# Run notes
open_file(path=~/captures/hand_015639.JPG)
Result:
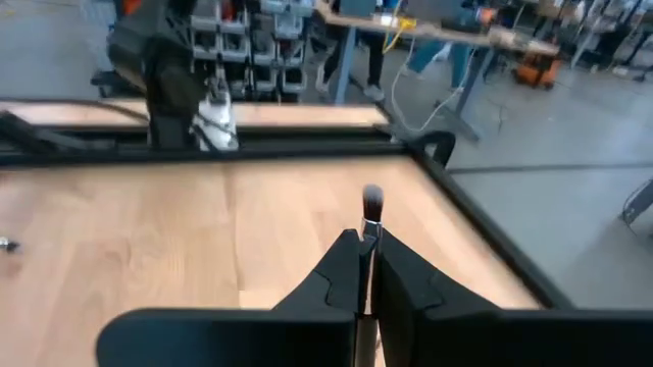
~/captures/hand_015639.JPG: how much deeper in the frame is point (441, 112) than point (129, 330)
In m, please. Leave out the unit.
2.8
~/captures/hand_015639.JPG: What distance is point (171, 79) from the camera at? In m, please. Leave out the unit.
0.4
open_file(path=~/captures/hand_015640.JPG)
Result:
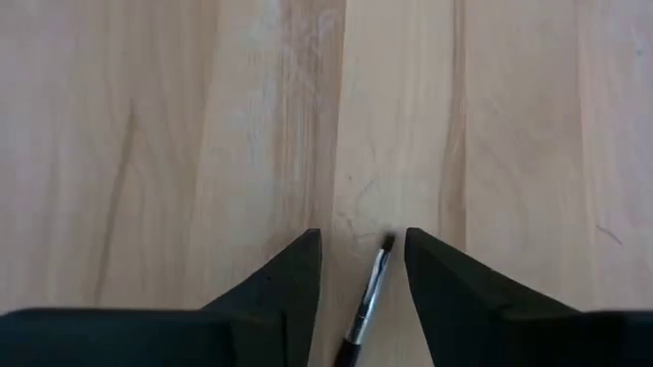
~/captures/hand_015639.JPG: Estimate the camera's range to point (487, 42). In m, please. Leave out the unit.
2.2
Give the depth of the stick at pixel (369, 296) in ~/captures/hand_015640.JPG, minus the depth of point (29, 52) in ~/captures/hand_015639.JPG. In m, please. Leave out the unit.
-2.2
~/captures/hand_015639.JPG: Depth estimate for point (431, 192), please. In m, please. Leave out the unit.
0.5
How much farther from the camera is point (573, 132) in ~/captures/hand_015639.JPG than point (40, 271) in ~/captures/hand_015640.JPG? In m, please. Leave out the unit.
3.1
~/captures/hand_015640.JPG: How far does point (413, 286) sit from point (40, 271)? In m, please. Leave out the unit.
0.1
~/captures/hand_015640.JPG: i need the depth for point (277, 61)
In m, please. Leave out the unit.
0.1
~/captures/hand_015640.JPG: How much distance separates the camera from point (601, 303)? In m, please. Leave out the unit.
0.1
